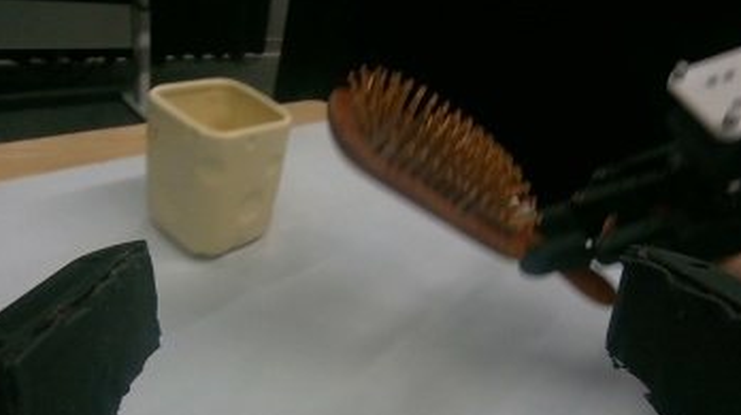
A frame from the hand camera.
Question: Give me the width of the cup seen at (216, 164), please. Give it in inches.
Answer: Approx. 3.9 inches

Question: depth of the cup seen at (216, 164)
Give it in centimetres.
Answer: Approx. 30.7 centimetres

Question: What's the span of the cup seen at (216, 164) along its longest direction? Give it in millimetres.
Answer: Approx. 138 millimetres

